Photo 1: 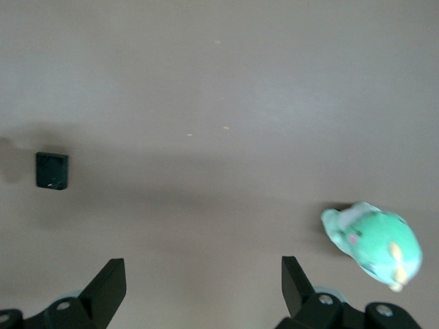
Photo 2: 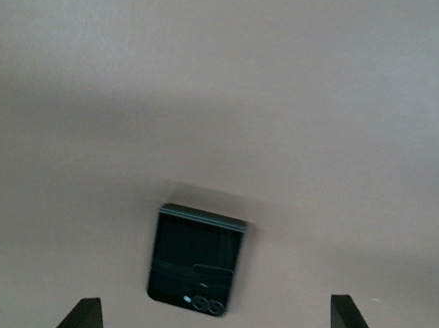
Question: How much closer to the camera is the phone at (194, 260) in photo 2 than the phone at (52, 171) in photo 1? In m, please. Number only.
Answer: 0.304

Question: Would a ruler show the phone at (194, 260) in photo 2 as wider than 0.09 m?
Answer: nope

